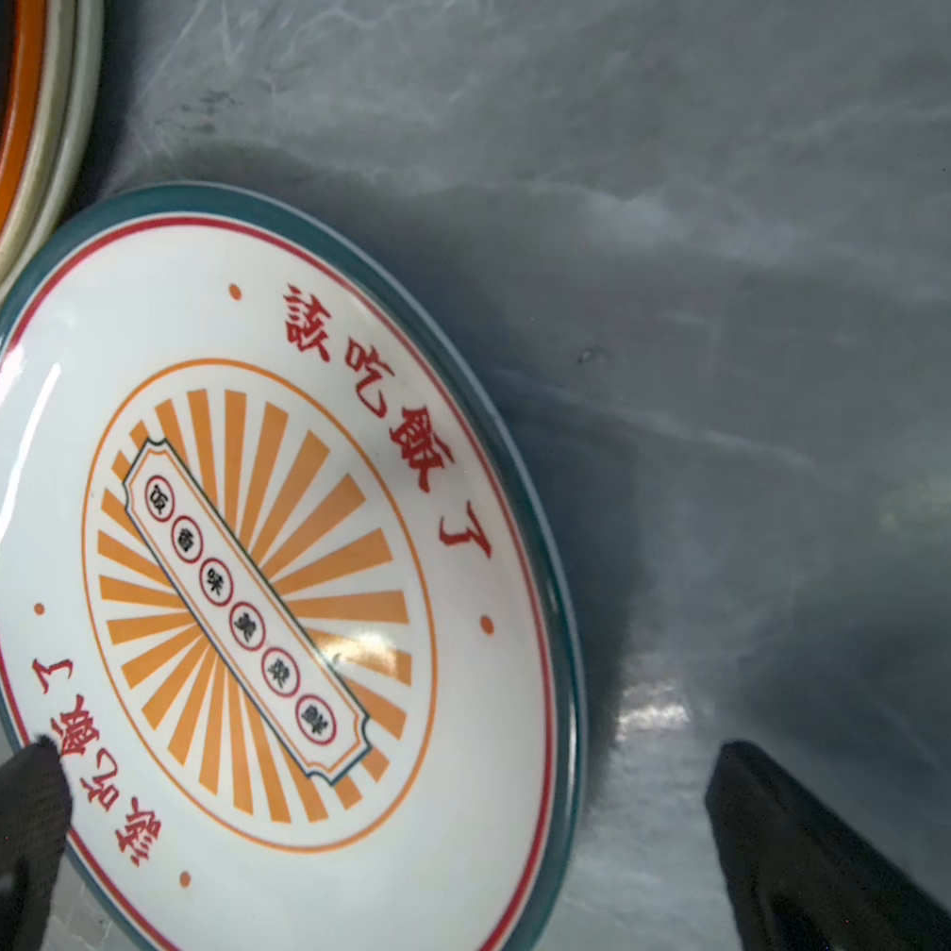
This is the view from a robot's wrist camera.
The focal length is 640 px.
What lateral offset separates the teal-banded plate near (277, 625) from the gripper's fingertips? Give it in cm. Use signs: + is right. -2.5
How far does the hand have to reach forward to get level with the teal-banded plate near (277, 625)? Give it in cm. 4.5
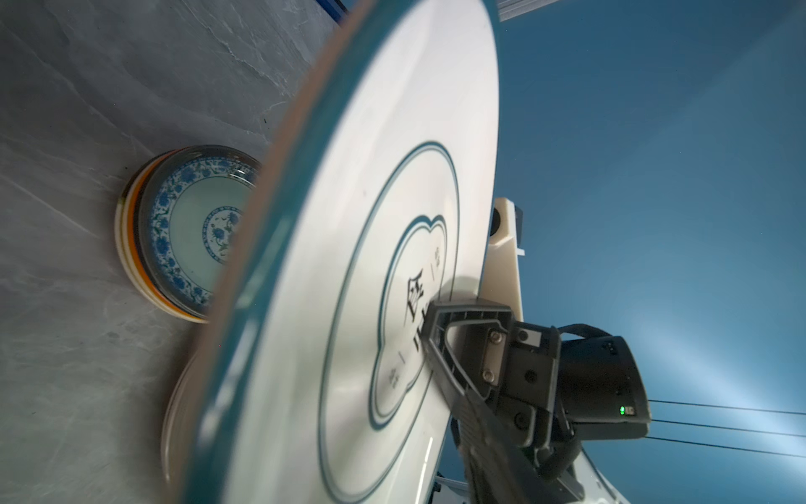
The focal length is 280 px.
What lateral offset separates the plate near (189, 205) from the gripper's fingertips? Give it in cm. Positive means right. -17.2
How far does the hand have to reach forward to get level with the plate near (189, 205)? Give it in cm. 17.3
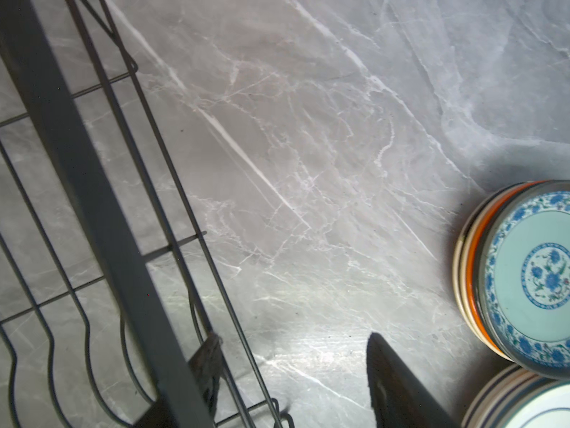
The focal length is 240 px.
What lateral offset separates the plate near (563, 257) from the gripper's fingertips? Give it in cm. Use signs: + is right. 23.7
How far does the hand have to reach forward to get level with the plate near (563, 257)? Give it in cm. 10.8
